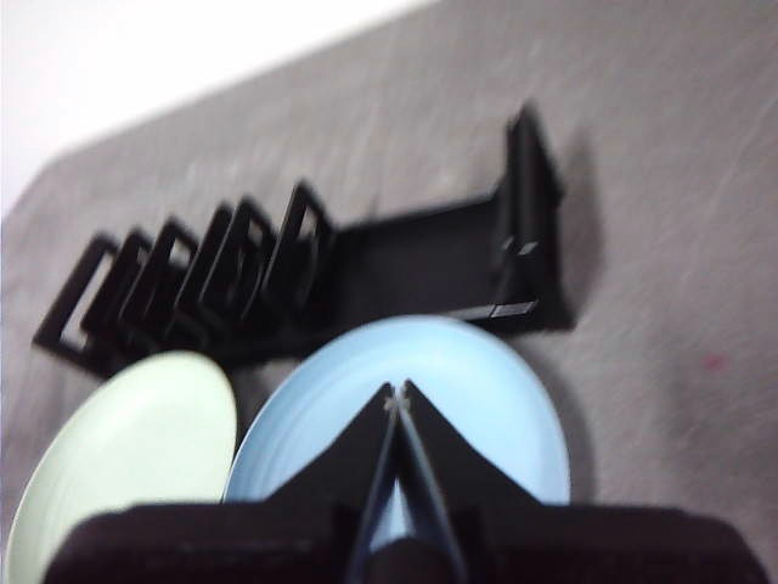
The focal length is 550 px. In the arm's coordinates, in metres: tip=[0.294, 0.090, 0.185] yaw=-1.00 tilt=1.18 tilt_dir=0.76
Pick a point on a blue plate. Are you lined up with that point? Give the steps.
Blue plate: at (474, 377)
Going straight down, the gripper lands: below the picture
Offset right in the picture: about -0.020 m
Offset up in the picture: about 0.111 m
Picture right, in the arm's axes = (cos(yaw), sin(yaw)) = (cos(-1.00), sin(-1.00)) = (0.540, -0.841)
Picture up, in the arm's axes = (-sin(yaw), cos(yaw)) = (0.841, 0.540)
Move = offset right * picture right + offset up * picture up = -0.020 * (0.540, -0.841) + 0.111 * (0.841, 0.540) = (0.083, 0.077) m
Target = tip + move = (0.294, 0.090) + (0.083, 0.077) = (0.377, 0.167) m
Distance to move = sqrt(0.083^2 + 0.077^2) = 0.113 m
Lined up (within 0.02 m)? 0.113 >= 0.02, so no
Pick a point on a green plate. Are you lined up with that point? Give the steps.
Green plate: at (150, 438)
Going straight down, the gripper lands: below the picture
Offset right in the picture: about -0.282 m
Offset up in the picture: about 0.133 m
Picture right, in the arm's axes = (cos(yaw), sin(yaw)) = (cos(-1.00), sin(-1.00)) = (0.540, -0.841)
Picture up, in the arm's axes = (-sin(yaw), cos(yaw)) = (0.841, 0.540)
Move = offset right * picture right + offset up * picture up = -0.282 * (0.540, -0.841) + 0.133 * (0.841, 0.540) = (-0.040, 0.309) m
Target = tip + move = (0.294, 0.090) + (-0.040, 0.309) = (0.254, 0.399) m
Distance to move = sqrt((-0.040)^2 + 0.309^2) = 0.312 m
Lined up (within 0.02 m)? 0.312 >= 0.02, so no
